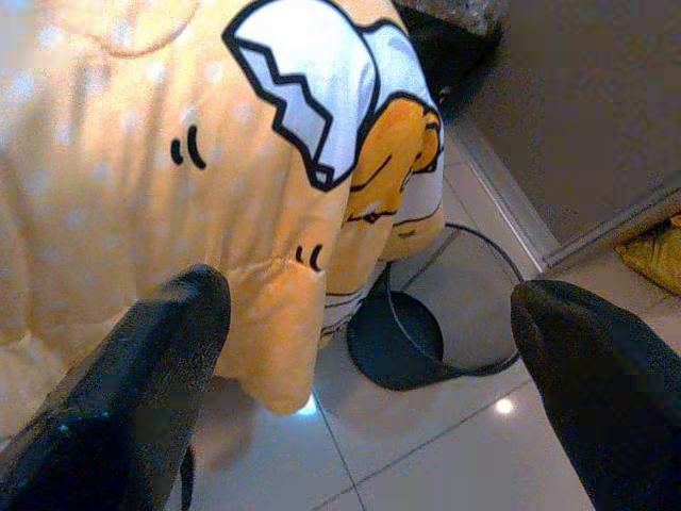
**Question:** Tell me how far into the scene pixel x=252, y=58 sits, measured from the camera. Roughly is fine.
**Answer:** 9 inches

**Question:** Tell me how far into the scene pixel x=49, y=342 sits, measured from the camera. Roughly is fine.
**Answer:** 11 inches

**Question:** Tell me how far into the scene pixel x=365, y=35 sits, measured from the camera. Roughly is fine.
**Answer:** 10 inches

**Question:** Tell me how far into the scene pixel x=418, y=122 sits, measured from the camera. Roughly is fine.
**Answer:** 13 inches

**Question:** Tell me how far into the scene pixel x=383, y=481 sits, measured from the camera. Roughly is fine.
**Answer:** 29 inches

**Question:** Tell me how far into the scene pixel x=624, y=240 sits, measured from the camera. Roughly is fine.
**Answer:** 39 inches

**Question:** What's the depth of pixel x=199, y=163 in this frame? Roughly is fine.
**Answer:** 9 inches

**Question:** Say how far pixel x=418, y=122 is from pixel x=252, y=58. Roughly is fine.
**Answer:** 6 inches

